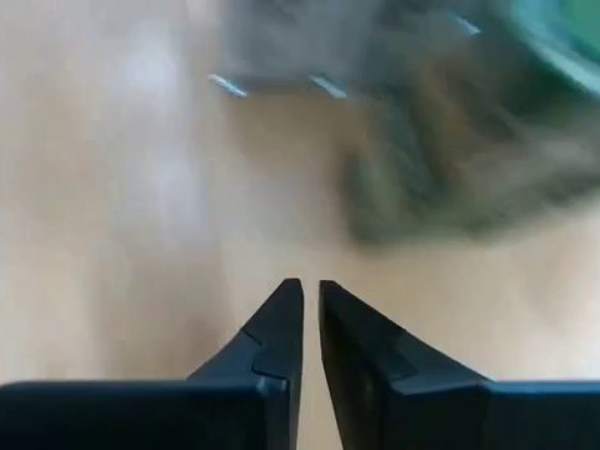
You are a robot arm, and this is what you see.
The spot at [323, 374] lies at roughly 15.2 cm from the camera.
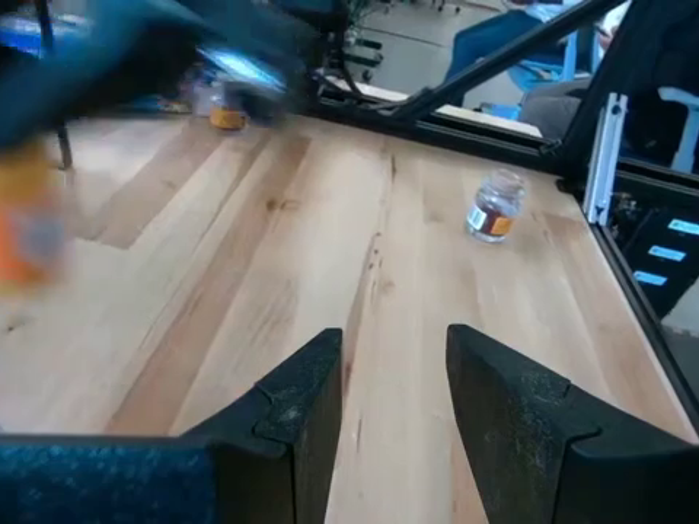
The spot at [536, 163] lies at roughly 60.2 cm from the camera.
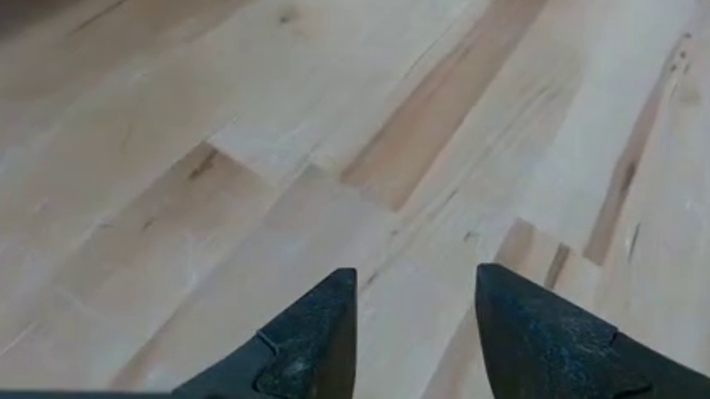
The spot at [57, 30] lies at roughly 25.3 cm from the camera.
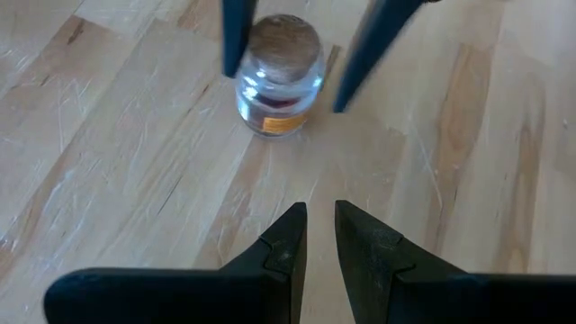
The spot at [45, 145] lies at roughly 15.2 cm from the camera.
